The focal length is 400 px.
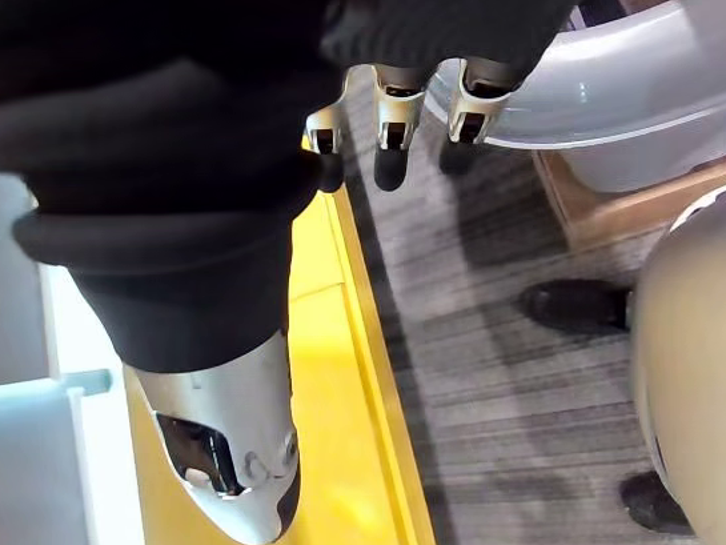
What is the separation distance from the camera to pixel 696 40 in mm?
136

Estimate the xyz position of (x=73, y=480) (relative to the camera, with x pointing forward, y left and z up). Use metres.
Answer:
(0.812, 0.617, -0.444)

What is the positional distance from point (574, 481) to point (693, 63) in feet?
1.836

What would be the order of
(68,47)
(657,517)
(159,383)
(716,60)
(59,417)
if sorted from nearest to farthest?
(68,47) → (159,383) → (716,60) → (657,517) → (59,417)

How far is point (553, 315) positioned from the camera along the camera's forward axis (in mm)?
564

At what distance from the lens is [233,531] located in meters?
0.077

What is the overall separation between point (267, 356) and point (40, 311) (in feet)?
3.471

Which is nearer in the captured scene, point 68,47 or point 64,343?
point 68,47

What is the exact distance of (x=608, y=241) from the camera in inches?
21.63

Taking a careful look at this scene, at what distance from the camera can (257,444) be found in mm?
70

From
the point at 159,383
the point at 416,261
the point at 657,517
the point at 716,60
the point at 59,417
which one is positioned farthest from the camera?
the point at 59,417

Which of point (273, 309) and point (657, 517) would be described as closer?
point (273, 309)

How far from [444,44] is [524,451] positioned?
61.3 centimetres

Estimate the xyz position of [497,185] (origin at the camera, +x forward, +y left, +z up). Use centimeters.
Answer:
(62.0, -19.7, 12.8)

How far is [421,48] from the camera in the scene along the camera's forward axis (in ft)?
0.251

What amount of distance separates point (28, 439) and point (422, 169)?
3.039ft

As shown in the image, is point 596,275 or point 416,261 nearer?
point 596,275

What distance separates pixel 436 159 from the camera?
66.8 cm

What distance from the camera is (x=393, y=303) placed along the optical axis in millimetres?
681

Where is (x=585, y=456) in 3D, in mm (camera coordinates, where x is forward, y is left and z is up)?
(547, -286, -238)

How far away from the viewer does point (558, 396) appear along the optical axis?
0.566 meters

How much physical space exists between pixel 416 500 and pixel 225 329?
1.565 ft

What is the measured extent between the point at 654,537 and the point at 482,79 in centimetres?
62.8
